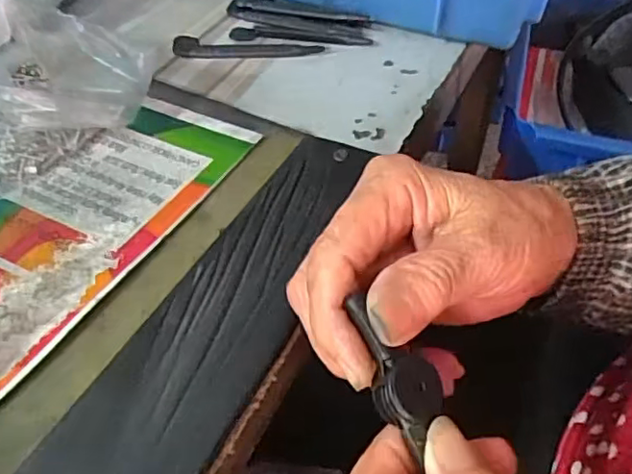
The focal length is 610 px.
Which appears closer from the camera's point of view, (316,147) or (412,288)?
(412,288)

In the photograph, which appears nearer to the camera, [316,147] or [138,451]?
[138,451]

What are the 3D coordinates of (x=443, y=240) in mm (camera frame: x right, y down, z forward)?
(45, 1, 209)

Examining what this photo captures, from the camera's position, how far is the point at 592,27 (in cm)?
58.6

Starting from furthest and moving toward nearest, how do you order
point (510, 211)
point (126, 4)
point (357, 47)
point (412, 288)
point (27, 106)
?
point (126, 4) → point (357, 47) → point (27, 106) → point (510, 211) → point (412, 288)

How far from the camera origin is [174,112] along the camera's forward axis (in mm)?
352

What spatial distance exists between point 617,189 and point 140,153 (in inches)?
9.32

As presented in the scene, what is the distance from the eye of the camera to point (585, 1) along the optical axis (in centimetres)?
60.7

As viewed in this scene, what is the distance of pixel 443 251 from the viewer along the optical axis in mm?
200

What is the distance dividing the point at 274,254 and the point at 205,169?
0.249ft

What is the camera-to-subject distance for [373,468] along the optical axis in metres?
0.179

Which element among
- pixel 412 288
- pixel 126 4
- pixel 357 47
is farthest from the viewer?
pixel 126 4

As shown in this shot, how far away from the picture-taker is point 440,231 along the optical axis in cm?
21.3

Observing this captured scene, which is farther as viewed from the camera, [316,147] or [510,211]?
[316,147]

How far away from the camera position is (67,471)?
0.656 ft

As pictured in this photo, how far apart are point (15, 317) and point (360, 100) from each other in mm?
217

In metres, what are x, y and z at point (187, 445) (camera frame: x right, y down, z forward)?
(-0.041, 0.067, 0.207)

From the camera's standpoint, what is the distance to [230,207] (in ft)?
0.964

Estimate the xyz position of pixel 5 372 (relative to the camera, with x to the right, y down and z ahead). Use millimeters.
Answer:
(-112, 48, 233)

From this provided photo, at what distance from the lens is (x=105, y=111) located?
0.318 m

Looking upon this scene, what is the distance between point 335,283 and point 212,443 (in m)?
0.068

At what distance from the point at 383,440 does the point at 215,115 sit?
8.75 inches
